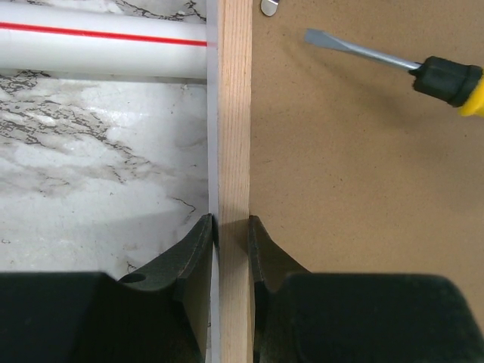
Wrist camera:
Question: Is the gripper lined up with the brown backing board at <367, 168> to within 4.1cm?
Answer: no

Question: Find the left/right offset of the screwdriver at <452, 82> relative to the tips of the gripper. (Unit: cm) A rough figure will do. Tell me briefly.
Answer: Estimate: 8cm right.

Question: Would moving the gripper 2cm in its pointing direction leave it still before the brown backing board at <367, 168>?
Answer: yes

